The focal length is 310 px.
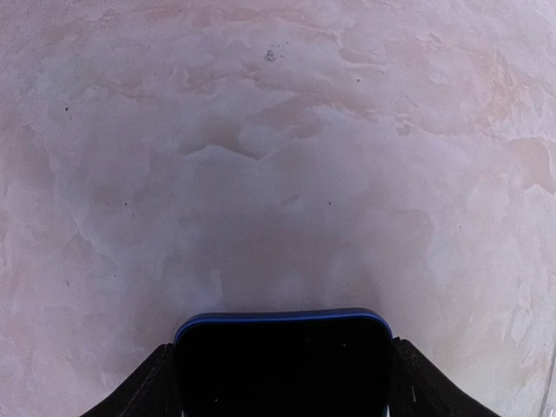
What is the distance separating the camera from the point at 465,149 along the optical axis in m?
0.109

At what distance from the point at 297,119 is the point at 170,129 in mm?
45

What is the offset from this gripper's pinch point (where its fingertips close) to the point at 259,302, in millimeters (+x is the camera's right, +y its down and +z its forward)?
(-8, -19, 6)

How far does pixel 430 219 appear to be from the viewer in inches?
4.18

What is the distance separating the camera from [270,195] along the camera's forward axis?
0.339ft

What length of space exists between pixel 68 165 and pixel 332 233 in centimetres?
10.4

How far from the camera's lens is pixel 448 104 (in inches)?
4.32

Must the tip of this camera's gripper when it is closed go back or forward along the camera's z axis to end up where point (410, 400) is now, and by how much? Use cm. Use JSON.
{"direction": "back", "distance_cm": 2.1}

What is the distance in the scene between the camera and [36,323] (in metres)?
0.094

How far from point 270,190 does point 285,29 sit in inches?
2.58

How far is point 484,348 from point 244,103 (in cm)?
14.3

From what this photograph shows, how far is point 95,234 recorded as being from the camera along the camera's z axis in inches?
3.89

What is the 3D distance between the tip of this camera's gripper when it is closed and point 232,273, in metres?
0.034

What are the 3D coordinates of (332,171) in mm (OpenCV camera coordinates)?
(19, -13, 105)

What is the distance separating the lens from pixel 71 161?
10.0cm

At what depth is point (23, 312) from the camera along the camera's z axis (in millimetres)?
94

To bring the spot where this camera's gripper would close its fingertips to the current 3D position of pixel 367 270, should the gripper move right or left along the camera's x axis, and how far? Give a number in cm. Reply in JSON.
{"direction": "right", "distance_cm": 3.0}

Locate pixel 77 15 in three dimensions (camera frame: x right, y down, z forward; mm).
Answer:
(-96, -92, 104)

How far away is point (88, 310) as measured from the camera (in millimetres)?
97

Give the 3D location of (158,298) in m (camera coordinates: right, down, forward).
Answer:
(-0.042, 0.031, 0.099)

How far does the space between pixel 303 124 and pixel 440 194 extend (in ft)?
0.193
